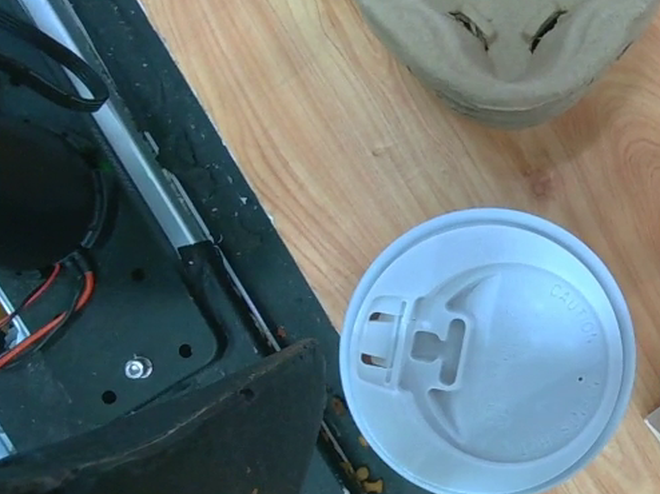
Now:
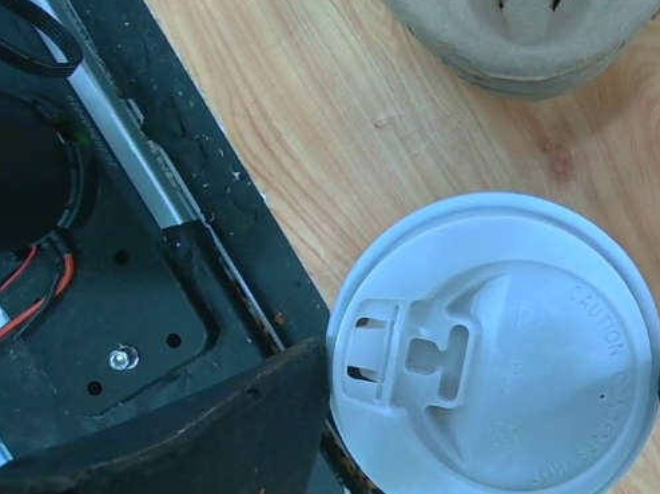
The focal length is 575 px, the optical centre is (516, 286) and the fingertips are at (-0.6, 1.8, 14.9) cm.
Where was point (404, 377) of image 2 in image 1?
[409, 364]
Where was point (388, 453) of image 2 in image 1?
[396, 429]
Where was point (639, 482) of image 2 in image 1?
[618, 475]
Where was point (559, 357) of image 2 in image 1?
[543, 345]
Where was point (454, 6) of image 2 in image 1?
[448, 48]
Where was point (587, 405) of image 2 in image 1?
[567, 386]
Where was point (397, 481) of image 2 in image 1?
[403, 453]
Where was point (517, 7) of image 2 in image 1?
[501, 50]
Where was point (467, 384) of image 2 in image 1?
[464, 370]
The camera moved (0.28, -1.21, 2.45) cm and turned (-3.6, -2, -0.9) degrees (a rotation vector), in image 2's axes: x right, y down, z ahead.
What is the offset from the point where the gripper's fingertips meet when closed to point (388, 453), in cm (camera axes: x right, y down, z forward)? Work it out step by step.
In image 1: (396, 429)
Lens distortion: small
Corrected for the turn = (396, 429) rotated by (3.6, 2, 0.9) degrees = (416, 389)
Shift in y = 389 − 453 = -64 px
Pixels from centre = 389 − 286 = 103 px
Depth = (focal length × move down − pixels from centre × move ahead) / shift = (575 × (-1.21) − 103 × 2.45) / (-64) = (-695.75 − 252.35) / (-64) = -948.1 / (-64) = 14.8 cm
Right of the camera = (x − centre x) × depth / focal length = (388 − 516) × 14.8 / 575 = -3.3 cm
Down from the camera = (y − centre y) × depth / focal length = (453 − 286) × 14.8 / 575 = 4.3 cm
From the fingertips = (right, down, depth) − fingertips = (-3.3, 4.3, 14.8) − (-0.6, 1.8, 14.9) = (-2.7, 2.5, -0.1) cm
Between the fingers? maybe
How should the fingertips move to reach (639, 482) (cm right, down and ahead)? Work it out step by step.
In image 1: (618, 475)
Lens distortion: small
Corrected for the turn = (618, 475) rotated by (3.6, 2, 0.9) degrees = (634, 439)
Shift in y = 439 − 482 = -43 px
Pixels from centre = 439 − 286 = 153 px
Depth = (focal length × move down − pixels from centre × move ahead) / shift = (575 × (-1.21) − 153 × 2.45) / (-43) = (-695.75 − 374.85) / (-43) = -1070.6 / (-43) = 24.9 cm
Right of the camera = (x − centre x) × depth / focal length = (639 − 516) × 24.9 / 575 = 5.3 cm
Down from the camera = (y − centre y) × depth / focal length = (482 − 286) × 24.9 / 575 = 8.5 cm
From the fingertips = (right, down, depth) − fingertips = (5.3, 8.5, 24.9) − (-0.6, 1.8, 14.9) = (5.9, 6.7, 10.0) cm
Between the fingers? no
